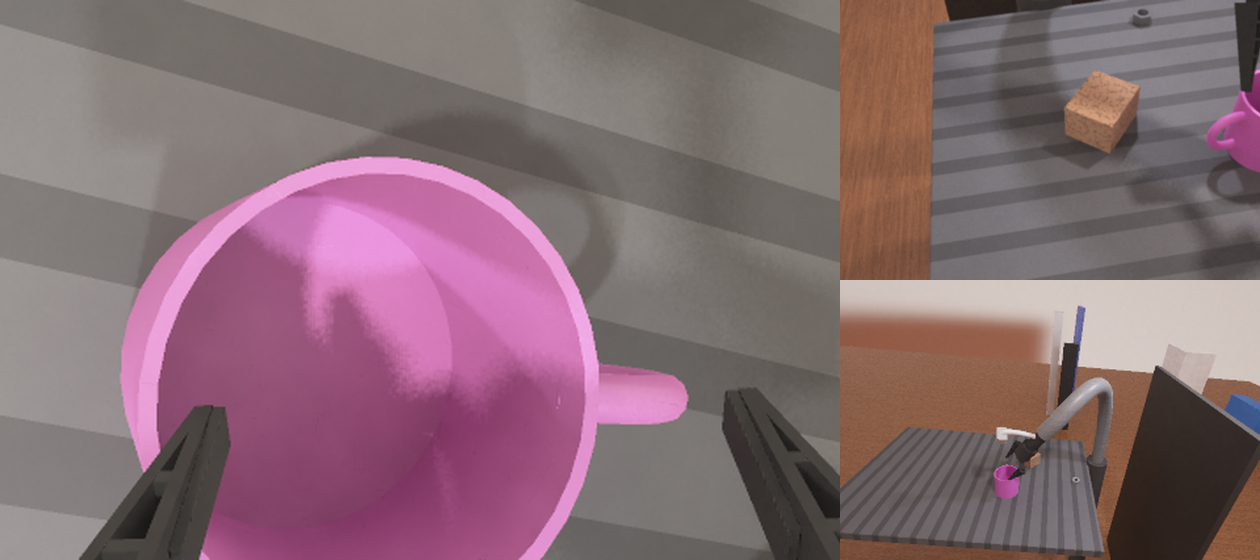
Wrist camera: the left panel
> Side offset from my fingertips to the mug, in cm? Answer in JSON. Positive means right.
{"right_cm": -2.0}
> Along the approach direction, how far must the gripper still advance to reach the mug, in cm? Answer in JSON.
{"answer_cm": 7.0}
